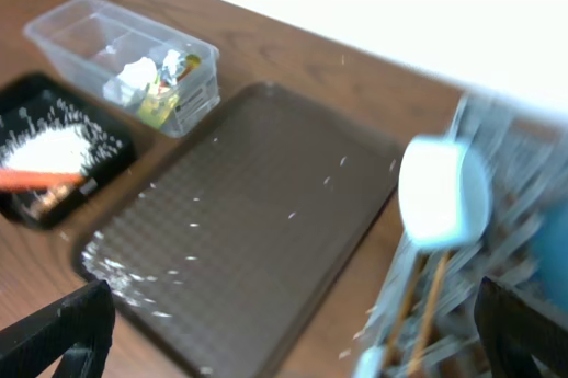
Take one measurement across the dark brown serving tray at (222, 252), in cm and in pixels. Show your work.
Actual span ≈ 40.7 cm
Opposite edges: (156, 340), (312, 102)
Span in pixels = sqrt((312 - 156)^2 + (340 - 102)^2) = 285 px
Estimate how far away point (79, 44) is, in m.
0.647
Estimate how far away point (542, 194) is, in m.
0.423
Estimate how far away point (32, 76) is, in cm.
59.0
